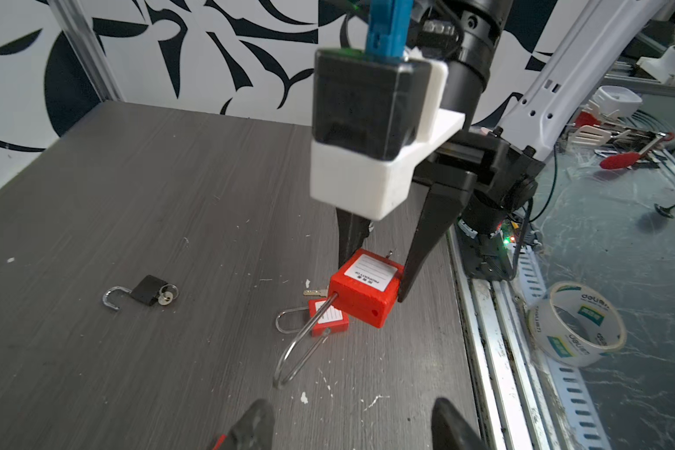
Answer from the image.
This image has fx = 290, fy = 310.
- Looking at a see-through print of this image from behind, is the tape roll seen at (584, 313) to the left or right of the red padlock seen at (366, 280)?
- left
- Someone behind the camera is looking at the red padlock seen at (366, 280). Which way should they turn their head to see the tape roll seen at (584, 313), right or left?
- right
